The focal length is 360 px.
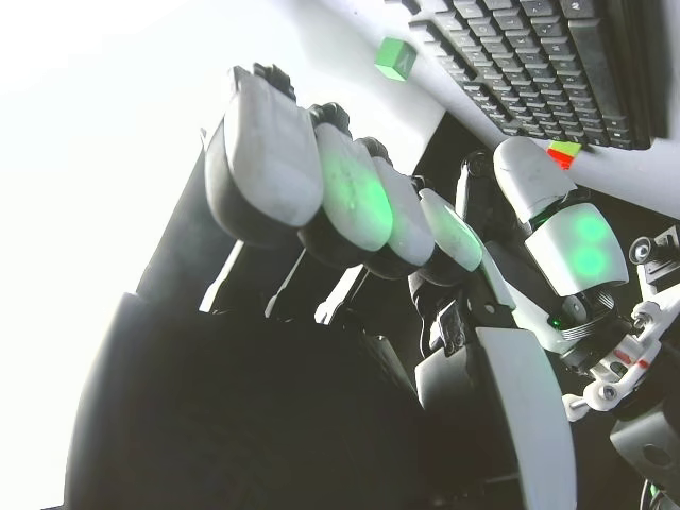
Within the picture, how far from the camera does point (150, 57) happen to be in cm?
34.1

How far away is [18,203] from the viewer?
32.9 centimetres

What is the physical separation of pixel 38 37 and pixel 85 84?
0.045 m

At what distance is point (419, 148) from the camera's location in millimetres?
570

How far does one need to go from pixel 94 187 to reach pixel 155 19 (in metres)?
0.176

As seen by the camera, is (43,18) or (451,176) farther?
(451,176)

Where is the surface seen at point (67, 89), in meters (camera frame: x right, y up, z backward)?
(-0.263, 0.177, -0.316)

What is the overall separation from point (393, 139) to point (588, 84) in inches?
12.17

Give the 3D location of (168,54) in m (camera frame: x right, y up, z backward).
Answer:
(-0.184, 0.227, -0.348)

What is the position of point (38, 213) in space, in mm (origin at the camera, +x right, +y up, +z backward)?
(-310, 67, -341)

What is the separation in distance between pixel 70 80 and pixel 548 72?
1.349ft

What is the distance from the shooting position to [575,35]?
0.206 metres

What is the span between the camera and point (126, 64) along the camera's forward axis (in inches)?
13.10

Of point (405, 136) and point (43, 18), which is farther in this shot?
point (405, 136)

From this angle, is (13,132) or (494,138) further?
(494,138)

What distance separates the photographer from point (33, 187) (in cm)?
33.1

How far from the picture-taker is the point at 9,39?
281mm

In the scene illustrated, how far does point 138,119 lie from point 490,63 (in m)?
0.339

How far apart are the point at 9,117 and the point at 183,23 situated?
0.594 feet

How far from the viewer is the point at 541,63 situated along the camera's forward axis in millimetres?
251

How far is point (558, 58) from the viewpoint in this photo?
236 mm
